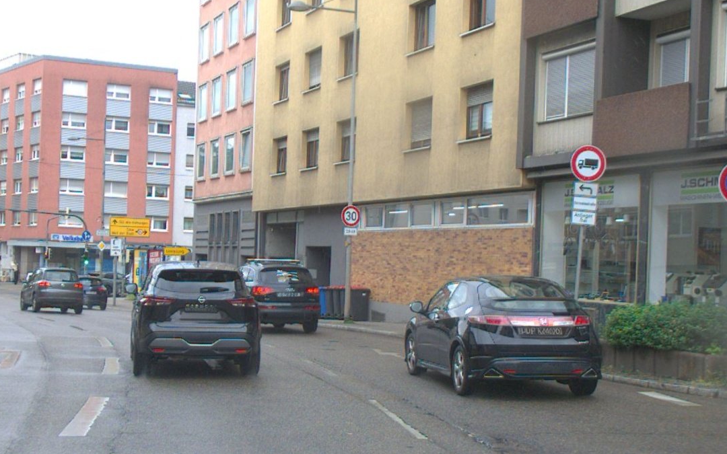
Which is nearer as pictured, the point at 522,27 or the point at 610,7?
the point at 610,7

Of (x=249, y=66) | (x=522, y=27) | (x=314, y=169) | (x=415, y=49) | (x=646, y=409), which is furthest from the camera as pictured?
(x=249, y=66)

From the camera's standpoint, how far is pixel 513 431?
34.8ft

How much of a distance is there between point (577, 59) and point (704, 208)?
215 inches

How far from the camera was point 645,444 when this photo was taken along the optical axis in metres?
9.77

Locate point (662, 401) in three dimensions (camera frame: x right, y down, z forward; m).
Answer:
(3.50, 1.97, 13.07)

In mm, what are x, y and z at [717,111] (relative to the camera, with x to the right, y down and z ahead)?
(6587, -2035, 20931)

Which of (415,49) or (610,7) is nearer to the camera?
(610,7)

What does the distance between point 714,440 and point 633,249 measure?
17851mm

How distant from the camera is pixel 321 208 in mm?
39531

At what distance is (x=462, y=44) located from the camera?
29.6 meters

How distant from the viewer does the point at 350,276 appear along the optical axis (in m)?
36.8

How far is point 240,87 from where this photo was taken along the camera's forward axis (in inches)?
1911

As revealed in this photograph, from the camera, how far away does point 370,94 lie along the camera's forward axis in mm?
34887

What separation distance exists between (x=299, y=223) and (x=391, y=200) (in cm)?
866

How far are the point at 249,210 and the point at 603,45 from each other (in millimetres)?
25776

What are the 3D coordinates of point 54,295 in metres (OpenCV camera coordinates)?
(-11.16, 2.37, 38.58)

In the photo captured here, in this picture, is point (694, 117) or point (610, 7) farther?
point (610, 7)

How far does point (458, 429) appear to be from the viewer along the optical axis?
35.4ft

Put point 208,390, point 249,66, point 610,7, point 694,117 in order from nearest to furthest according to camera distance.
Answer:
point 208,390, point 694,117, point 610,7, point 249,66

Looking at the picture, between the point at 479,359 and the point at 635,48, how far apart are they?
1304 cm

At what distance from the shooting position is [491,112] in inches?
1123

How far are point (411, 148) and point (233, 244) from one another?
60.1 ft
